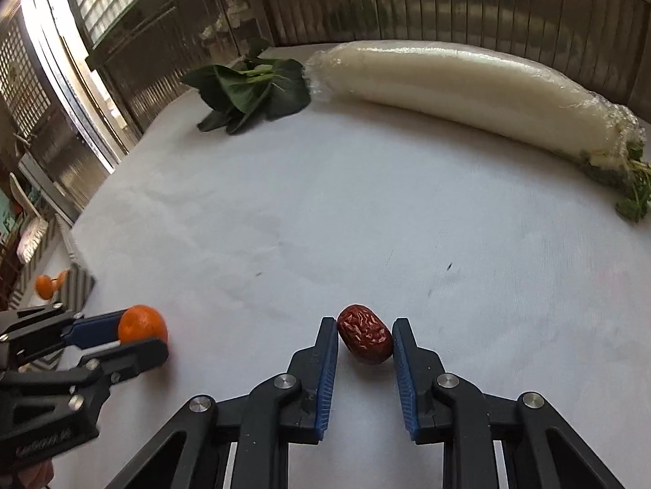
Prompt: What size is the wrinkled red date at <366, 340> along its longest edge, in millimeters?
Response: 29

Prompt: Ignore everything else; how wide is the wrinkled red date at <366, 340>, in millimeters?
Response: 18

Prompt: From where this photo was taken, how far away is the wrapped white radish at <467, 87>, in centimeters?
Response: 17.2

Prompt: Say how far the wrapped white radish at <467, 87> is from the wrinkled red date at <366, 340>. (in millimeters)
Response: 187

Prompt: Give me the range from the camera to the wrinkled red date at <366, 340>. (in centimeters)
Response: 11.2

